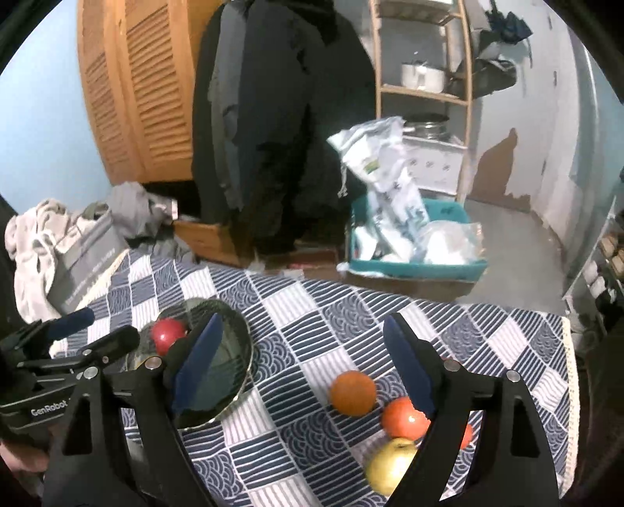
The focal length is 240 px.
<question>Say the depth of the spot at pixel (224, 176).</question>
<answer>about 61.9 centimetres</answer>
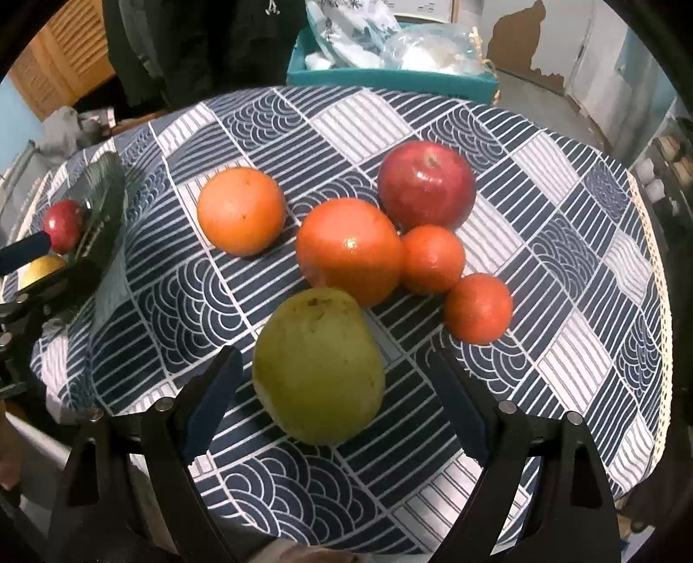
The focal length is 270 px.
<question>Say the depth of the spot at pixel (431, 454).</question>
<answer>about 12.9 centimetres</answer>
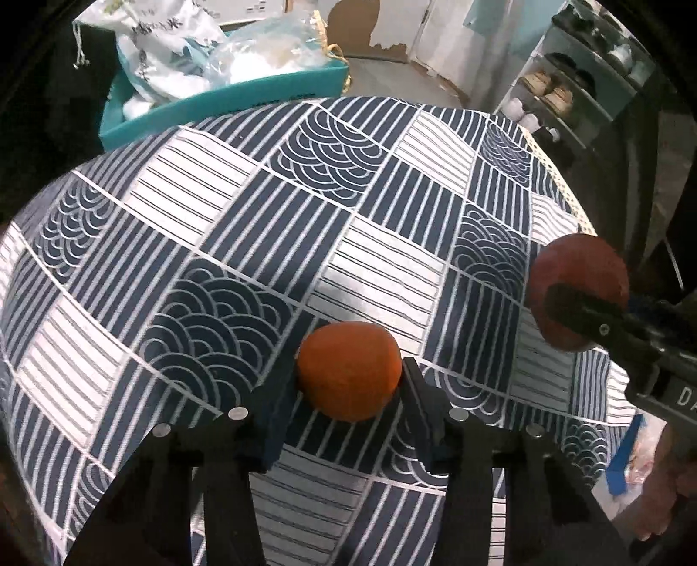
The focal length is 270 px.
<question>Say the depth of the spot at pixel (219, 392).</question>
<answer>about 11.9 centimetres</answer>
